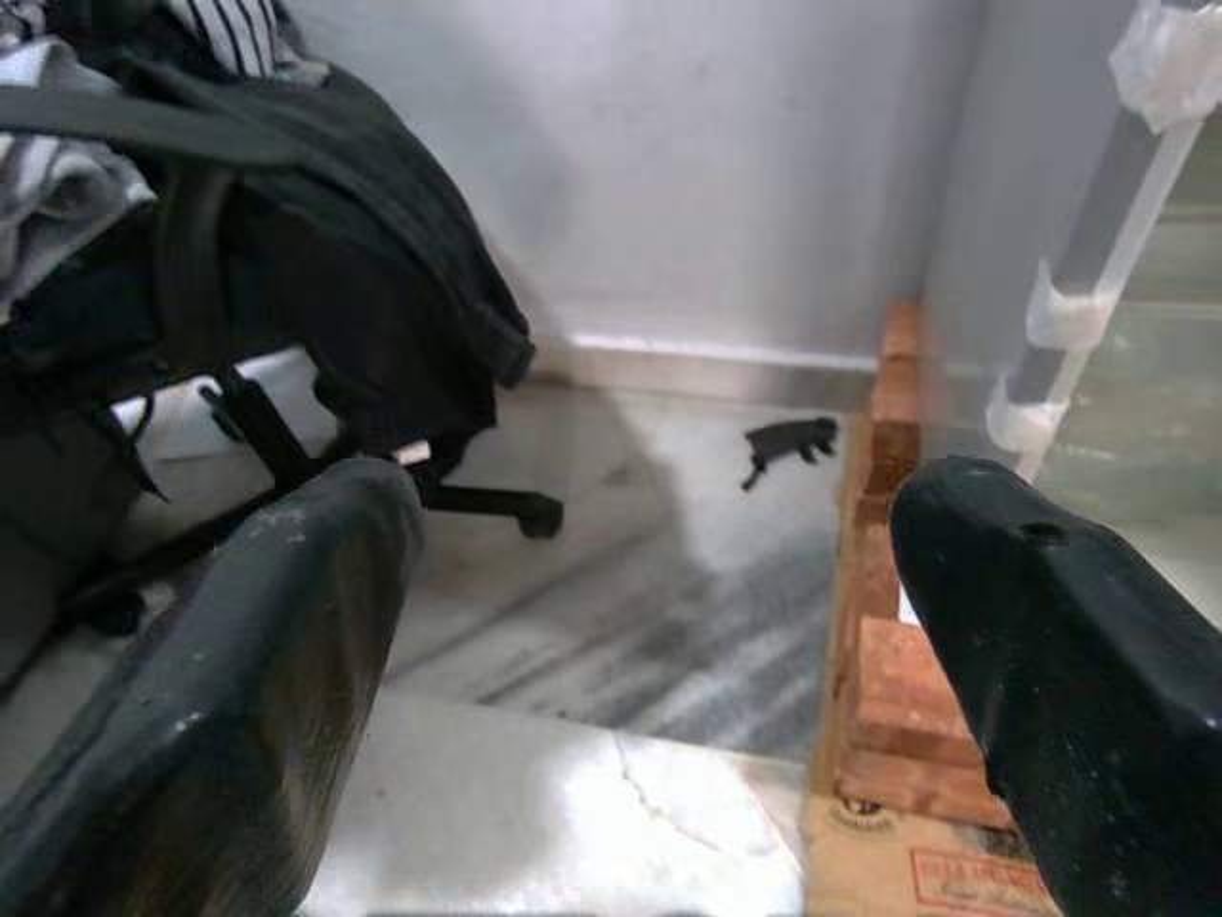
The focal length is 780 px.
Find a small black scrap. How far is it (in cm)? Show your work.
Pixel: (799, 438)
Endpoints: (751, 460), (836, 425)
Apparent size = sqrt((836 - 751)^2 + (460 - 425)^2) = 92 px
Real size: about 12.5 cm
Distance from the camera = focal length * real size / apparent size = 780 * 12.5 / 92 = 106.0 cm
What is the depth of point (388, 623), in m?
0.090
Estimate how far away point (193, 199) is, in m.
0.446
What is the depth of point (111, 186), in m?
0.441
